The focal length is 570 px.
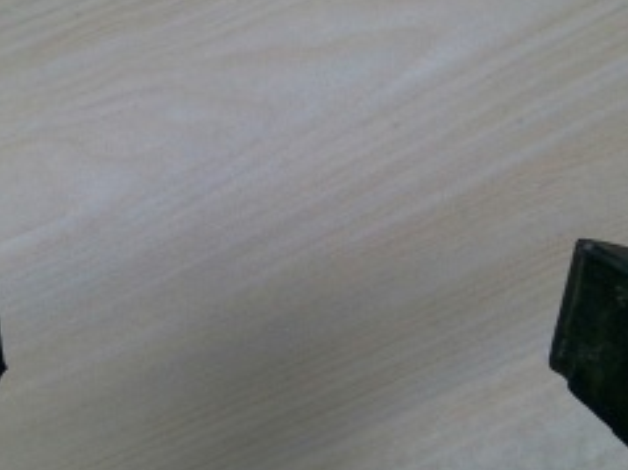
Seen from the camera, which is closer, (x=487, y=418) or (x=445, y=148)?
(x=487, y=418)

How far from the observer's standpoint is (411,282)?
173 mm

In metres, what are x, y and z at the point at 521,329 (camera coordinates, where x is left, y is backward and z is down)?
(-0.059, -0.172, 0.027)

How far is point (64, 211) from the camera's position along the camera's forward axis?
16.7 cm

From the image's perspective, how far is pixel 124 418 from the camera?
0.507 ft

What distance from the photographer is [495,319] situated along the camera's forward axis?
17.2 cm

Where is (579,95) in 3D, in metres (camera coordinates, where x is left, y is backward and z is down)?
(-0.082, -0.193, -0.044)

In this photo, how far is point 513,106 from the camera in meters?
0.190

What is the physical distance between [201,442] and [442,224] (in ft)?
0.314

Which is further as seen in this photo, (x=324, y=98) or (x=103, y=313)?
(x=324, y=98)

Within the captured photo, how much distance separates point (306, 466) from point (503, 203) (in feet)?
0.320

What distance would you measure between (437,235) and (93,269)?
104 mm

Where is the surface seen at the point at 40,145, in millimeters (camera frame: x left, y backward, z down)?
(87, -172, -29)

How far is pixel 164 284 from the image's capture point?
0.165 m

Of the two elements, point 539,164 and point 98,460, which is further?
point 539,164

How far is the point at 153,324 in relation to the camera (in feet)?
0.532

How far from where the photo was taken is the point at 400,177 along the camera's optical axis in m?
0.181

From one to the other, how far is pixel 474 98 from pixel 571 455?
0.108m

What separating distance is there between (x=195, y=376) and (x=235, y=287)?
2.8 centimetres

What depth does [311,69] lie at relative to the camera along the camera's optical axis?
0.187m

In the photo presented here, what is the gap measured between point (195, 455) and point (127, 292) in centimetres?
5.1
